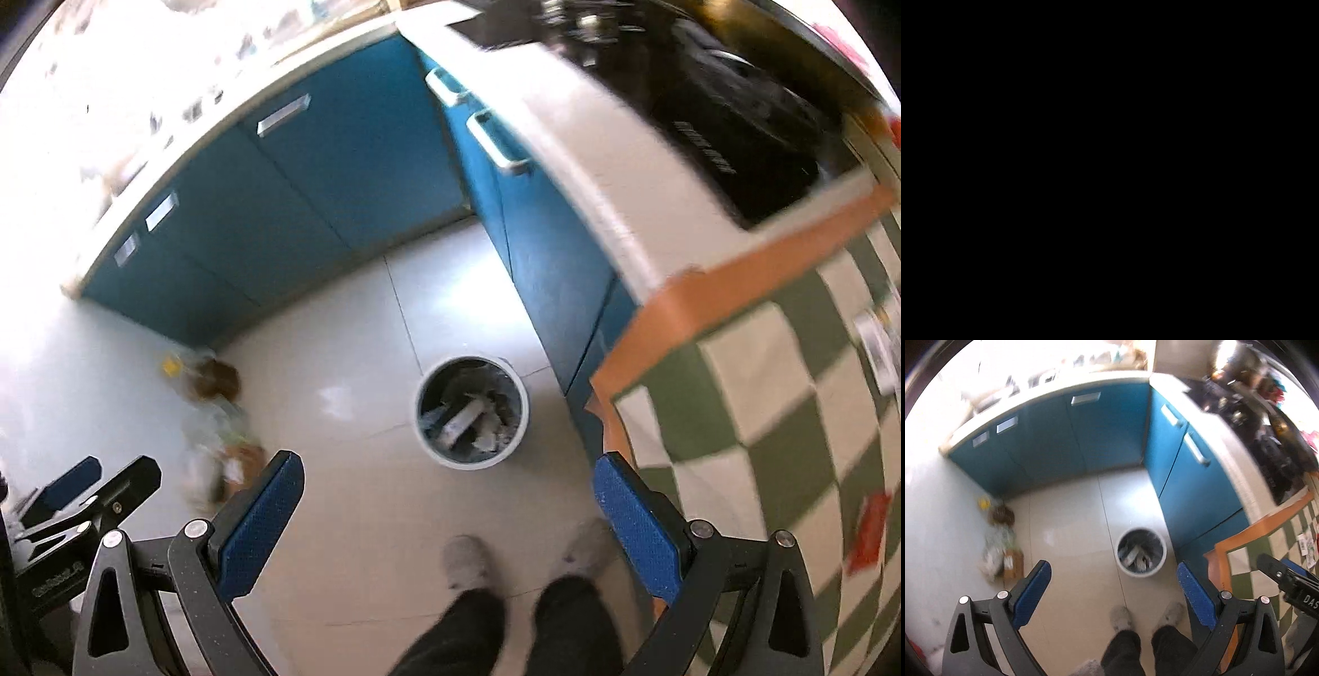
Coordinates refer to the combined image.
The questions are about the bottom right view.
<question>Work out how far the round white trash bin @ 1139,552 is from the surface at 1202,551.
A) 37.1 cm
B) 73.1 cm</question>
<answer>A) 37.1 cm</answer>
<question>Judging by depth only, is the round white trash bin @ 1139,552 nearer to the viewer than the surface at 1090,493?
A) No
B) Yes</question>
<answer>B) Yes</answer>
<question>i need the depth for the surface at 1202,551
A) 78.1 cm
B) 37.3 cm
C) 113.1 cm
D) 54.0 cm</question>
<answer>D) 54.0 cm</answer>
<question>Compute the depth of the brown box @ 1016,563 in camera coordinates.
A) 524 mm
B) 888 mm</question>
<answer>B) 888 mm</answer>
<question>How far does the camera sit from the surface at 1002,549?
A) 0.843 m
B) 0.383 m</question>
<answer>A) 0.843 m</answer>
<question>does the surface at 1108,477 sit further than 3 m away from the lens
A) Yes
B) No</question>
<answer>B) No</answer>
